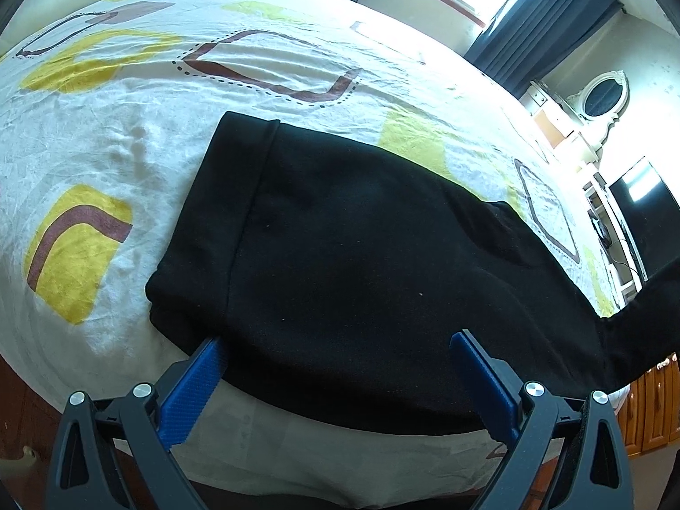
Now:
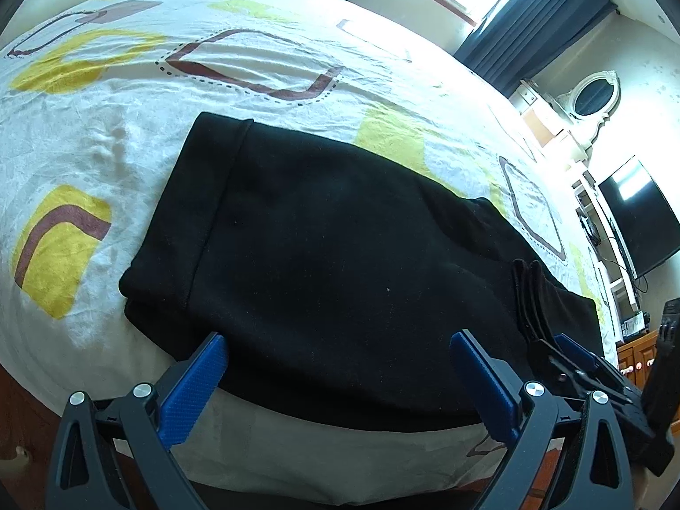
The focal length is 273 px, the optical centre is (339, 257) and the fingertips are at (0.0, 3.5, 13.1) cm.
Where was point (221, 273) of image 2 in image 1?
[255, 279]
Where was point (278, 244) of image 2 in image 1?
[312, 248]
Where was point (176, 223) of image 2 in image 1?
[205, 226]
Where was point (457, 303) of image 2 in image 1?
[484, 307]
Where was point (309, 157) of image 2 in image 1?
[339, 159]
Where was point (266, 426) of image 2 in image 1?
[299, 433]
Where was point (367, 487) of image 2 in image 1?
[388, 490]
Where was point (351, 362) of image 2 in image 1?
[385, 368]
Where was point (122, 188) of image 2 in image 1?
[144, 189]
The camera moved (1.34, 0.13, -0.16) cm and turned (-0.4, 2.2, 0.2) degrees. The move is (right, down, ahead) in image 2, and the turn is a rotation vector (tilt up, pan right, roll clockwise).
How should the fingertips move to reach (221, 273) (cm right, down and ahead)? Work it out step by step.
In image 1: (255, 279)
Lens distortion: too large to triangulate
Estimated depth ≈ 12.8 cm
Right of the camera ≈ -5.9 cm
Down from the camera ≈ 0.8 cm
Offset = (right, down, depth) − fingertips = (-5.9, 0.8, 12.8) − (0.0, 3.5, 13.1) = (-5.9, -2.7, -0.3) cm
Between the fingers? no
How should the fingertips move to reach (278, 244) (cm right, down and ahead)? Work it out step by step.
In image 1: (312, 248)
Lens distortion: small
With the camera's turn undone = (312, 248) rotated by (0.4, -2.2, -0.2) degrees = (301, 246)
Disparity in x = 301 − 278 = 23 px
Pixels from centre = 301 − 339 = -38 px
Depth = (focal length × move right − pixels from centre × move ahead) / disparity = (273 × 1.34 − (-38) × (-0.16)) / 23 = (365.82 − 6.08) / 23 = 359.74 / 23 = 15.6 cm
Right of the camera = (x − centre x) × depth / focal length = (278 − 339) × 15.6 / 273 = -3.5 cm
Down from the camera = (y − centre y) × depth / focal length = (244 − 257) × 15.6 / 273 = -0.7 cm
Offset = (right, down, depth) − fingertips = (-3.5, -0.7, 15.6) − (0.0, 3.5, 13.1) = (-3.5, -4.2, 2.5) cm
Between the fingers? no
